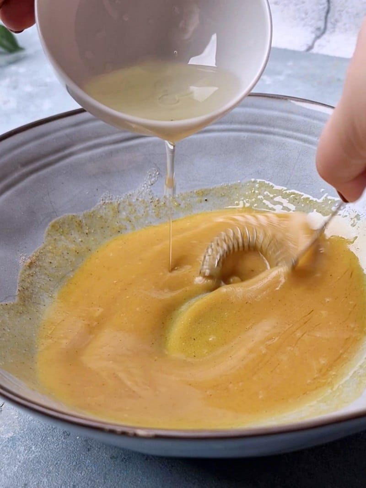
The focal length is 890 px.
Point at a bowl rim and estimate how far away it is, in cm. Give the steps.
Location: (169, 432)
Endpoints: (85, 110), (196, 438)
Apparent span = sqrt((196 - 85)^2 + (438 - 110)^2) = 346 px
Physical span ≈ 16.5 cm
Distance = focal length * physical span / apparent span = 890 * 16.5 / 346 = 42.4 cm
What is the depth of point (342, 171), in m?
0.504
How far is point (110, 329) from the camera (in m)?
0.589
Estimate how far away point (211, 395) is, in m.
0.528
